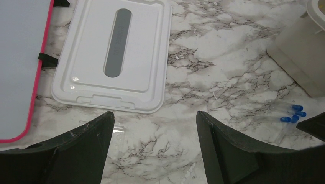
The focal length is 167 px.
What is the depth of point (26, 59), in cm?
29.0
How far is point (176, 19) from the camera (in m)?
0.41
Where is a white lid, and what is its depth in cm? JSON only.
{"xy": [115, 58], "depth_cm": 33.9}
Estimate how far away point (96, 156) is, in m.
0.11
